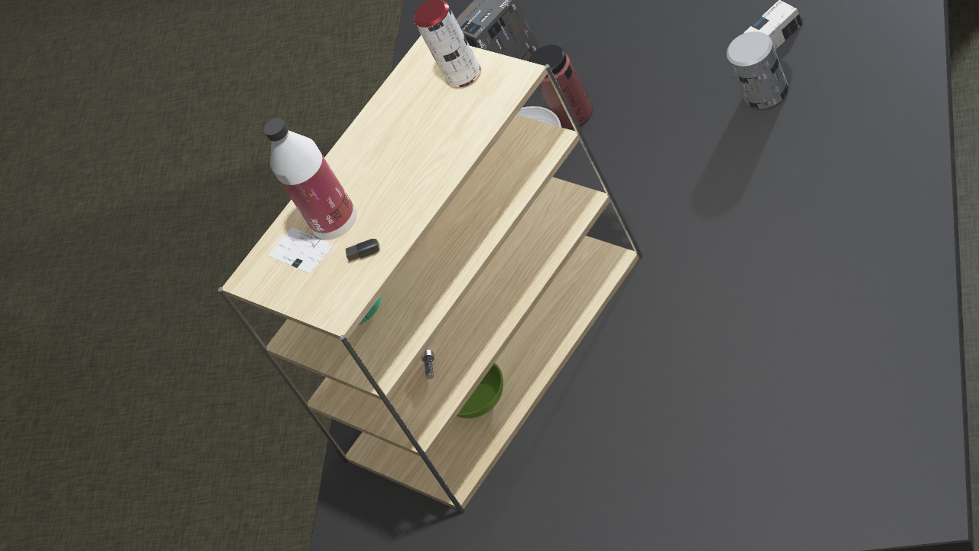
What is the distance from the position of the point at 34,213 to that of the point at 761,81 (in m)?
2.43

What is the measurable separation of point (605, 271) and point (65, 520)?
1735 millimetres

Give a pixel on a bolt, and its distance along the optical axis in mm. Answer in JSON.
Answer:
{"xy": [428, 363], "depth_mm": 3146}

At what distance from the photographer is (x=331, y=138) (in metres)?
5.04

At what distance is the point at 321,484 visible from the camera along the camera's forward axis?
3301 mm

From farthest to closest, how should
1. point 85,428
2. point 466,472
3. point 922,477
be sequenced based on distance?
point 85,428
point 466,472
point 922,477

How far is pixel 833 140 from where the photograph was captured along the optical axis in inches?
132.28

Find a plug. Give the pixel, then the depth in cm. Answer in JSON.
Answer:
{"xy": [362, 249], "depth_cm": 292.3}

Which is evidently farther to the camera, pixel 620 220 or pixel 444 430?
pixel 620 220

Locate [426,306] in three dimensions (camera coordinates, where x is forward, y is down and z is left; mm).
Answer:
(3037, 44, 89)

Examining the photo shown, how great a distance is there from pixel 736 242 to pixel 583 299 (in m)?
0.25

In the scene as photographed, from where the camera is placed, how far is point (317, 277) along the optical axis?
2.94 metres

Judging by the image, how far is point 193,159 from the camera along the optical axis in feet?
16.98

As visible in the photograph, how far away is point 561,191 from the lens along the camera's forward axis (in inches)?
129.31

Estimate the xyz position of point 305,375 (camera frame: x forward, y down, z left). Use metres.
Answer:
(4.603, 0.214, 0.394)

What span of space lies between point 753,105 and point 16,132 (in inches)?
102.93

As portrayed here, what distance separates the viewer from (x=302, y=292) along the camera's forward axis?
2936 mm

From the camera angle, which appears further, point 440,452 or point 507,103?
point 440,452

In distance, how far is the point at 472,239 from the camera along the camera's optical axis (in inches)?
121.51
